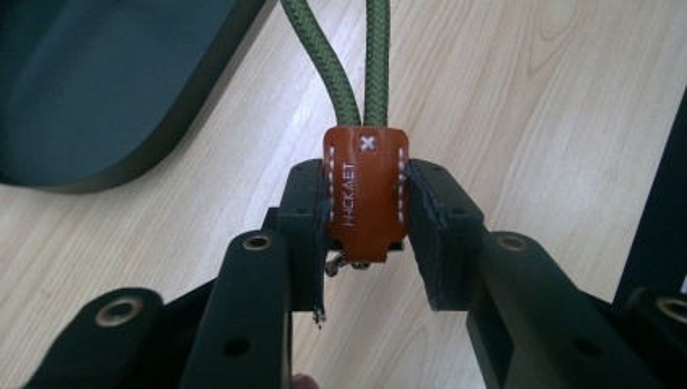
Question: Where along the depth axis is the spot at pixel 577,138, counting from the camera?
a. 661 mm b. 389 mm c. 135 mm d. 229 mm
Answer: d

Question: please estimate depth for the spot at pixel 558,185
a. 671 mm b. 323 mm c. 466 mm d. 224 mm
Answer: d

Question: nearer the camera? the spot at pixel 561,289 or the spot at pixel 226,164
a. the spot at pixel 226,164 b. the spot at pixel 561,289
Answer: b

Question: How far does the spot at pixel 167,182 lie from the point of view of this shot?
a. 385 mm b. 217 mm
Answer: b

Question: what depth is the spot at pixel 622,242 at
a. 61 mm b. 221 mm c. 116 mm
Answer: b

